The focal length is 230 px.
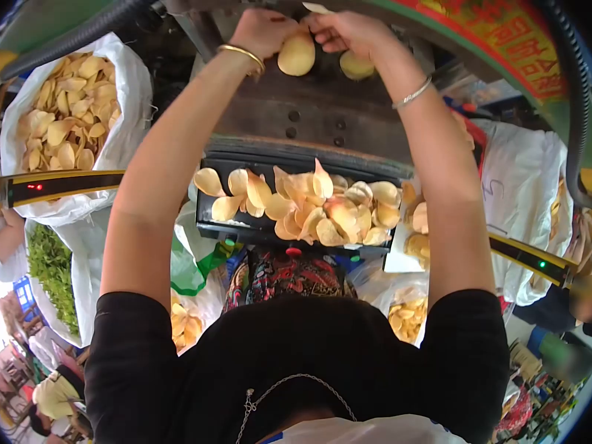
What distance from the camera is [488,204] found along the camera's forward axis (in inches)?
18.25

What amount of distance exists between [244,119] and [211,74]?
17.9cm

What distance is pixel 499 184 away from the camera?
16.36 inches

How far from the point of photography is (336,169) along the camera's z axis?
1.628 ft

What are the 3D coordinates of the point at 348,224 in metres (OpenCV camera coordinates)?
(0.115, 0.005, 0.489)

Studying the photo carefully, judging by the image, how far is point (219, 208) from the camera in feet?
1.686

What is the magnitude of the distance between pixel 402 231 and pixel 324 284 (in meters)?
0.314

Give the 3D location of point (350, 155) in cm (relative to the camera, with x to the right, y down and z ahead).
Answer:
(11.0, -13.2, 43.2)

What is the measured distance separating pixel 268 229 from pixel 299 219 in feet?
0.305

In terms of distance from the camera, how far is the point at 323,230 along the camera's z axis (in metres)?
0.514

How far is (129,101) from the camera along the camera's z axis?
11.18 inches

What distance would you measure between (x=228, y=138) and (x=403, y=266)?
1.906 ft

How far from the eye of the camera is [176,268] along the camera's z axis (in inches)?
24.01

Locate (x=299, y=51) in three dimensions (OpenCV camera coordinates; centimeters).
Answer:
(0.8, -23.2, 24.7)

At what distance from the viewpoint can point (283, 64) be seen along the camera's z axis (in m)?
0.260

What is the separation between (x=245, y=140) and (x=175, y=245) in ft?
1.297

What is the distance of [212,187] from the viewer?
507mm
